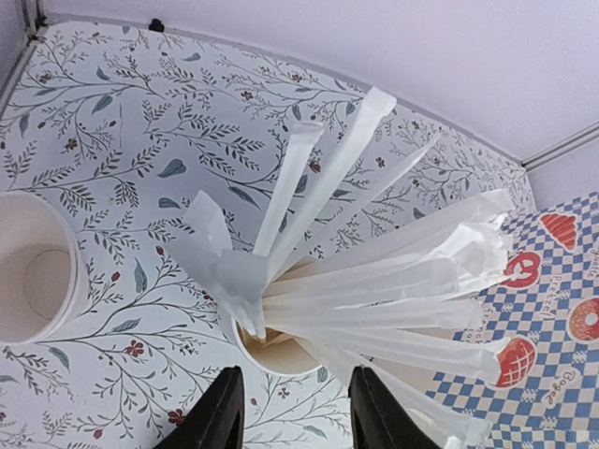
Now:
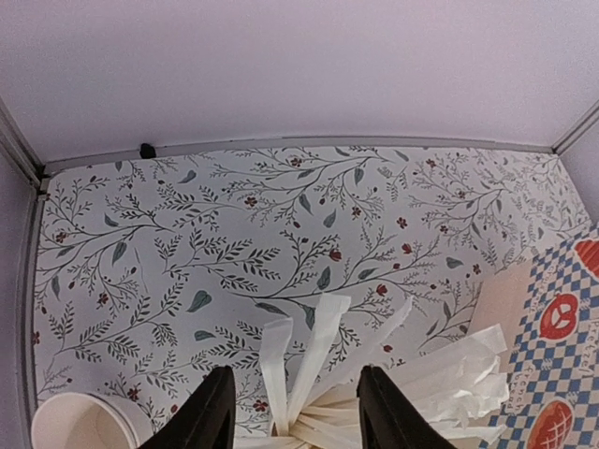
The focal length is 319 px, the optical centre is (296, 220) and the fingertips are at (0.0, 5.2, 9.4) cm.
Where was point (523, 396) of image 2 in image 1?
[483, 333]
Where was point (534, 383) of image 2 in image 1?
[495, 323]
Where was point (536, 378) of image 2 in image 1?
[497, 318]
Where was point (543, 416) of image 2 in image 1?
[504, 351]
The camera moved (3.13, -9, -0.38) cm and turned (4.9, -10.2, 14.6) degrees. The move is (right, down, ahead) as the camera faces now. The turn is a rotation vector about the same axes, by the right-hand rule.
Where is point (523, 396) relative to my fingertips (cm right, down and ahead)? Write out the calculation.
Match in image 1: (483, 333)
Lens distortion: too large to triangulate
Depth ≈ 21.3 cm
Right of the camera ≈ 21.1 cm
Down from the camera ≈ 16.4 cm
Offset = (right, down, depth) - fingertips = (21.1, 16.4, 21.3) - (0.0, 5.2, 9.4) = (21.1, 11.2, 11.9) cm
Would the fingertips close on that exact spot? no
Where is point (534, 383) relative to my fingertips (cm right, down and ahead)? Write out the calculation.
Match in image 1: (495, 323)
Lens distortion: too large to triangulate
Depth ≈ 21.1 cm
Right of the camera ≈ 22.0 cm
Down from the camera ≈ 15.2 cm
Offset = (right, down, depth) - fingertips = (22.0, 15.2, 21.1) - (0.0, 5.2, 9.4) = (22.0, 10.0, 11.7) cm
Would the fingertips close on that exact spot? no
